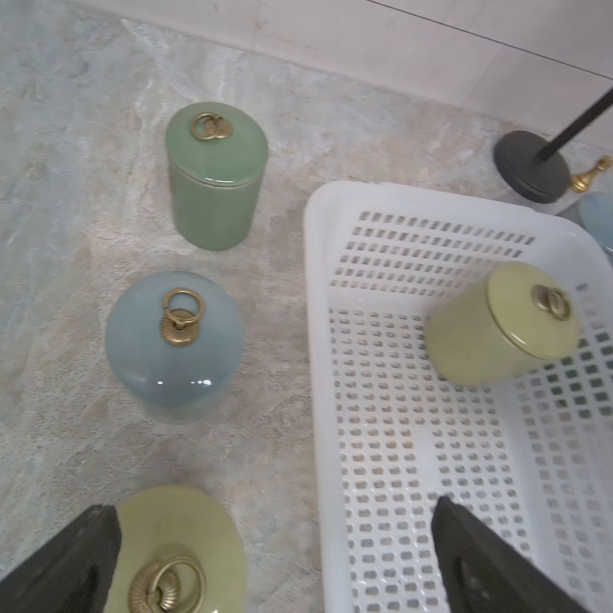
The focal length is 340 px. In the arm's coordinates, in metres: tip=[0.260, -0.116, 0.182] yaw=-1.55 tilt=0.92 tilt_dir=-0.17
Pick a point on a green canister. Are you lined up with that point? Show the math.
Green canister: pixel (215, 139)
Where the gripper would land if lowered vertically: (223, 495)
Error right in the picture ≈ -0.030 m
Error up in the picture ≈ 0.223 m
Picture right, in the arm's axes = (cos(yaw), sin(yaw)) = (cos(-1.55), sin(-1.55)) = (0.021, -1.000)
Picture up, in the arm's axes = (-sin(yaw), cos(yaw)) = (1.000, 0.021)
Move = error right × picture right + error up × picture up = -0.030 × (0.021, -1.000) + 0.223 × (1.000, 0.021) = (0.222, 0.035) m
Target = tip + move = (0.260, -0.116) + (0.222, 0.035) = (0.482, -0.081) m
Length of the move = √(0.222² + 0.035²) = 0.225 m
Lined up (within 0.02 m)? 0.225 ≥ 0.02, so no
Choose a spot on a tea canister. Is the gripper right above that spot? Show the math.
Tea canister: pixel (508, 326)
Where the gripper would land if lowered vertically: (223, 495)
Error right in the picture ≈ 0.183 m
Error up in the picture ≈ 0.100 m
Picture right, in the arm's axes = (cos(yaw), sin(yaw)) = (cos(-1.55), sin(-1.55)) = (0.021, -1.000)
Picture up, in the arm's axes = (-sin(yaw), cos(yaw)) = (1.000, 0.021)
Move = error right × picture right + error up × picture up = 0.183 × (0.021, -1.000) + 0.100 × (1.000, 0.021) = (0.104, -0.181) m
Target = tip + move = (0.260, -0.116) + (0.104, -0.181) = (0.364, -0.297) m
Length of the move = √(0.104² + (-0.181)²) = 0.209 m
Lined up (within 0.02 m)? 0.209 ≥ 0.02, so no
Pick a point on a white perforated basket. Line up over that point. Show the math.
White perforated basket: pixel (555, 450)
Where the gripper would land if lowered vertically: (223, 495)
Error right in the picture ≈ 0.274 m
Error up in the picture ≈ 0.030 m
Picture right, in the arm's axes = (cos(yaw), sin(yaw)) = (cos(-1.55), sin(-1.55)) = (0.021, -1.000)
Picture up, in the arm's axes = (-sin(yaw), cos(yaw)) = (1.000, 0.021)
Move = error right × picture right + error up × picture up = 0.274 × (0.021, -1.000) + 0.030 × (1.000, 0.021) = (0.036, -0.273) m
Target = tip + move = (0.260, -0.116) + (0.036, -0.273) = (0.296, -0.389) m
Length of the move = √(0.036² + (-0.273)²) = 0.275 m
Lined up already (within 0.02 m)? 0.275 ≥ 0.02, so no
